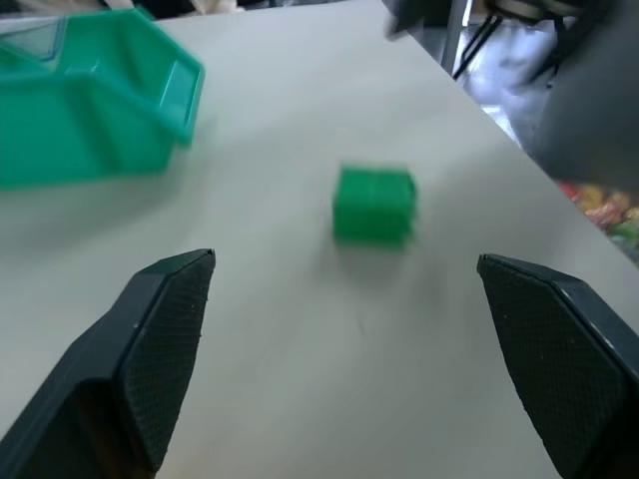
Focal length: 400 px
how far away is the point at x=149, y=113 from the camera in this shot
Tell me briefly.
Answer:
I'd estimate 26.6 cm.
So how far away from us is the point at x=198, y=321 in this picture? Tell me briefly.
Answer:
Somewhere near 8.9 cm.
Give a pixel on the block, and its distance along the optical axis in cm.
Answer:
x=373, y=204, 19.5 cm
